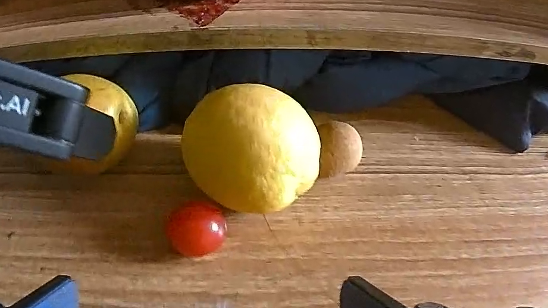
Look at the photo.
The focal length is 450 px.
If the cherry tomato at column 196, row 227 were in the middle of the frame, which direction, left or right, would the camera turn to put the small tan round fruit at column 340, row 150 there instead?
Right.
After the wrist spins the camera half a turn around its viewing axis, where would the lemon be relative to the small tan round fruit at column 340, row 150: right or left?
Right.
Suppose the cherry tomato at column 196, row 227 gets the label 'larger item' and the lemon gets 'smaller item'. Is that labeling mistaken?
Yes.
Could a hand that only just wraps around the cherry tomato at column 196, row 227 manage to wrap around the lemon?
No.
